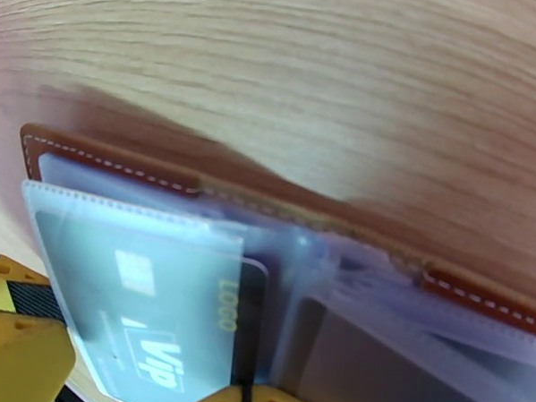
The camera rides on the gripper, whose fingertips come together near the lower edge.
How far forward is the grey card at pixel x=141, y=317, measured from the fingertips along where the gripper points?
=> Close to 0.6 centimeters.
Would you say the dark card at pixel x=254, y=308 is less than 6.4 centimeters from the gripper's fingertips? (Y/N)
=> Y
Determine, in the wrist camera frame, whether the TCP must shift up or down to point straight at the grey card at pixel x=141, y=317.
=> Go up.
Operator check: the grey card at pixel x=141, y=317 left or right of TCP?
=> From what I can see, left.
